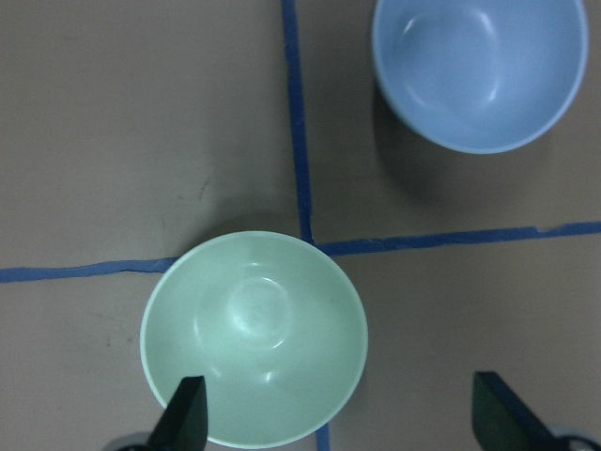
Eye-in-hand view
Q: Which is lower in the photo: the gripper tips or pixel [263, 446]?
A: Pixel [263, 446].
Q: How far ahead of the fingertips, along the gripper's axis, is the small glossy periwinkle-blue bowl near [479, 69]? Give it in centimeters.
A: 16.7 centimetres.
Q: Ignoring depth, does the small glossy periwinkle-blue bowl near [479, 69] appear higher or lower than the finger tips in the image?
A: Higher.
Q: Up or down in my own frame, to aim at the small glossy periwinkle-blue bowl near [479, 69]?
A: Up.
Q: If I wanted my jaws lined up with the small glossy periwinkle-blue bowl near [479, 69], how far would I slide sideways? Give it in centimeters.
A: 11.1 centimetres right.
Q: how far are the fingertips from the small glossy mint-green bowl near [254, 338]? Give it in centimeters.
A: 16.8 centimetres.
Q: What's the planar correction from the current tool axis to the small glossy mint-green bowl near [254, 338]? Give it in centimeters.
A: 5.0 centimetres left, 4.2 centimetres down.
